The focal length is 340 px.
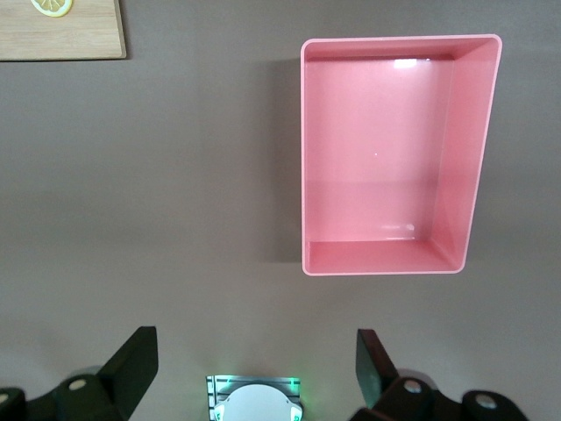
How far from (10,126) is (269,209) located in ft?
1.436

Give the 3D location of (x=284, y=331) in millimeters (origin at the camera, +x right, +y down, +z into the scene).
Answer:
(3, 235, 663)

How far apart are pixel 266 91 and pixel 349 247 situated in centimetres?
28.6

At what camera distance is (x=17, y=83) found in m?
0.518

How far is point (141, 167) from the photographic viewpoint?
559 mm

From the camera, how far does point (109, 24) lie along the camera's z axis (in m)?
0.477

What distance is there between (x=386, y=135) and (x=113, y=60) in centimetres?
43.2

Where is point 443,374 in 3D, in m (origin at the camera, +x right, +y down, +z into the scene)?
(0.330, 0.334, 0.691)

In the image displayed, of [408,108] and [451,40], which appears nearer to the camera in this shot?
[451,40]

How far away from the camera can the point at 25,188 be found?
573mm

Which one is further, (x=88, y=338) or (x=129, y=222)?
(x=88, y=338)

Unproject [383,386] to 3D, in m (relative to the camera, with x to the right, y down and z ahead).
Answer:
(0.034, 0.058, 0.113)

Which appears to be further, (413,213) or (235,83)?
(413,213)

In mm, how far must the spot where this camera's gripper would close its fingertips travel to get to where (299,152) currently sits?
415

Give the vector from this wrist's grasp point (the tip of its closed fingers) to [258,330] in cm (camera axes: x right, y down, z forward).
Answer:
(-3.7, 17.2, 49.9)

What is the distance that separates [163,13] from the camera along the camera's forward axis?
483 mm

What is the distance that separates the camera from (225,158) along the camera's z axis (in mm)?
552

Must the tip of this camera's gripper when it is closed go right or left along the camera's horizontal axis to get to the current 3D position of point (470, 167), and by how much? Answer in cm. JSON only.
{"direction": "right", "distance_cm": 27.0}

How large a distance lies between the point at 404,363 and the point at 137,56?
0.736m

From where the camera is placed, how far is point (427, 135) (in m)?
0.533

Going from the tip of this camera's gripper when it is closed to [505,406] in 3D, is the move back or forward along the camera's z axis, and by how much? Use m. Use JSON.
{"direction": "back", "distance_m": 0.071}

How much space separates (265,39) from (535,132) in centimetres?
44.3

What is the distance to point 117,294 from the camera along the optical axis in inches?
25.22

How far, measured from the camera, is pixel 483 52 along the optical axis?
0.429 m

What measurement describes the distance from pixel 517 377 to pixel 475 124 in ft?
1.850

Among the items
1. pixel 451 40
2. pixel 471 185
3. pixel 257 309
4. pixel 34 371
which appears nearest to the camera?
pixel 451 40

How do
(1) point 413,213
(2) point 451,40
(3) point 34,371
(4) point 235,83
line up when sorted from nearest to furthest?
(2) point 451,40, (4) point 235,83, (1) point 413,213, (3) point 34,371
